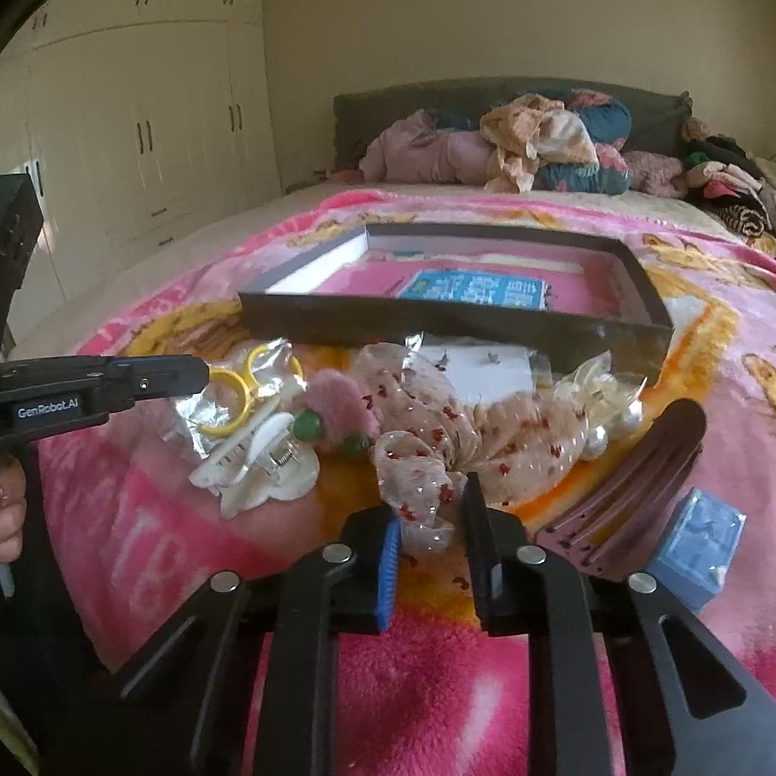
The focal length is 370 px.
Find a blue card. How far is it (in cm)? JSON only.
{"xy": [472, 289], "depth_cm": 30.4}
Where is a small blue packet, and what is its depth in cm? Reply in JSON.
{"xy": [697, 547], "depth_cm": 9.6}
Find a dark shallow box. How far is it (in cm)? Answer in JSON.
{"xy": [436, 319], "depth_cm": 21.1}
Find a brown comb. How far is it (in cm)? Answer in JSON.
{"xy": [634, 478], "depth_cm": 13.9}
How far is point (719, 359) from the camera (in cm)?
20.7
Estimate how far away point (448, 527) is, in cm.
10.8
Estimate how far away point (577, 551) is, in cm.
12.0
